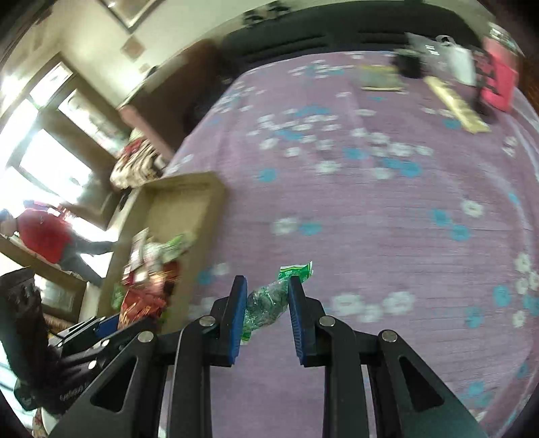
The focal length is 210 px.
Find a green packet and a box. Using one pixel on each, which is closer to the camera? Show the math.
Green packet: pixel (268, 302), depth: about 11.1 cm
Box: pixel (172, 206), depth: about 33.8 cm
Compare the depths: 11.1 < 33.8
Closer: green packet
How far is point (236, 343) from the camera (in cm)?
7.4
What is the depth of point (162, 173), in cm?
148.7
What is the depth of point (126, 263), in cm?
32.3
